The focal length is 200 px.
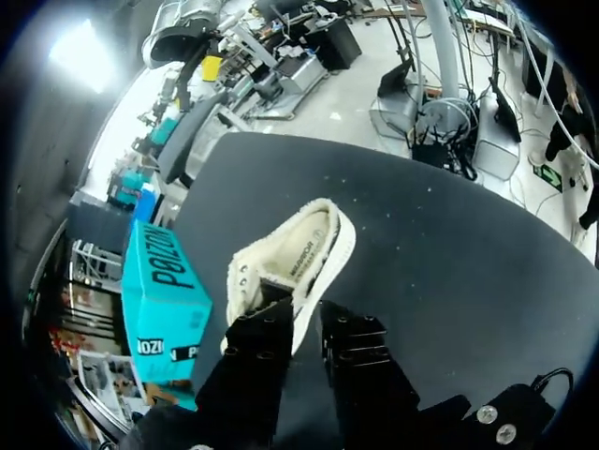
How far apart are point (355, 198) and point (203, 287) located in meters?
0.374

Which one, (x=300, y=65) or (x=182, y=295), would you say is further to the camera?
(x=300, y=65)

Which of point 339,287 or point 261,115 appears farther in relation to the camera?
point 261,115

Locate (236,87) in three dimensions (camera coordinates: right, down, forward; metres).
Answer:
(-1.036, -2.151, 2.275)

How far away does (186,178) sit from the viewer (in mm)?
1112

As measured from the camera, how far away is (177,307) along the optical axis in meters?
0.299

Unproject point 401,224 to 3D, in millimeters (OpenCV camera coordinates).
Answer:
(118, -8, 224)

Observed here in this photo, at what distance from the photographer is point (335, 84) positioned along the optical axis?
151.1 cm

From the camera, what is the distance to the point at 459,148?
2.329 ft

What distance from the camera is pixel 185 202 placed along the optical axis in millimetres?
603

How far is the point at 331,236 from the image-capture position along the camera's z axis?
0.704 ft

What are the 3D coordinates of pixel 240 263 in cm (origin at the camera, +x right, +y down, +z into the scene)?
(-7.5, 3.8, 21.8)

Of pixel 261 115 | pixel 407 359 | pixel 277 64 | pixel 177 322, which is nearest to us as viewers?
pixel 407 359

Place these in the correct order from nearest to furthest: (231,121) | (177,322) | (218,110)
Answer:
1. (177,322)
2. (218,110)
3. (231,121)

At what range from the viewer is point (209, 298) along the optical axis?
0.376 metres

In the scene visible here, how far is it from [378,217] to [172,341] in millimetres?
458

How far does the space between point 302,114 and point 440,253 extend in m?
1.774

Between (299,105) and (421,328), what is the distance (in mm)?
1961

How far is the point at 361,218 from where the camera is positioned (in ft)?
0.834

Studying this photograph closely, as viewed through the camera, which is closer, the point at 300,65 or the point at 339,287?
the point at 339,287

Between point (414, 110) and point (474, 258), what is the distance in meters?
0.897

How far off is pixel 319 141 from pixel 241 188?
20.4cm

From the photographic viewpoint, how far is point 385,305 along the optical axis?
0.207 metres
